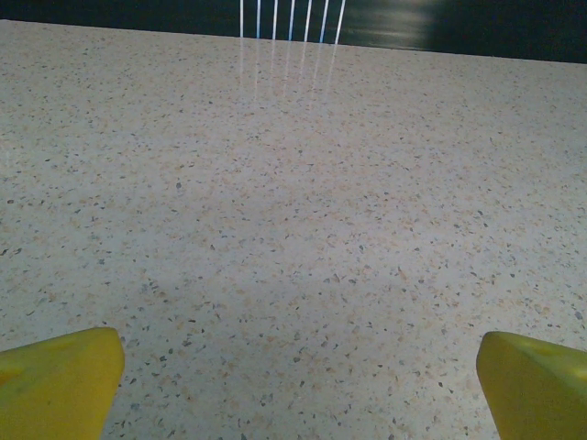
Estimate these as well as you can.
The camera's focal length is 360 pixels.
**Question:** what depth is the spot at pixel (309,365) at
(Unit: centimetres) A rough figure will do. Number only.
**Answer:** 17

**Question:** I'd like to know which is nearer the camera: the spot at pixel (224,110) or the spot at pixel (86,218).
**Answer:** spot at pixel (86,218)

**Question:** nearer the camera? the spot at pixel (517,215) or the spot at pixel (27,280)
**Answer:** spot at pixel (27,280)

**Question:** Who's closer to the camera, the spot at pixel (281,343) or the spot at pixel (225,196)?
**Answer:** spot at pixel (281,343)

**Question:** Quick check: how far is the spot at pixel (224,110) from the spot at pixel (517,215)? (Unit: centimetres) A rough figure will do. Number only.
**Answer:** 24

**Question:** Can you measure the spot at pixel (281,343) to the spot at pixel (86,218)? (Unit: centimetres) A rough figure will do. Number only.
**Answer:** 14

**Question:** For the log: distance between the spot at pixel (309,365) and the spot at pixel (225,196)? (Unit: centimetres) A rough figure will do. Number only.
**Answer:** 12

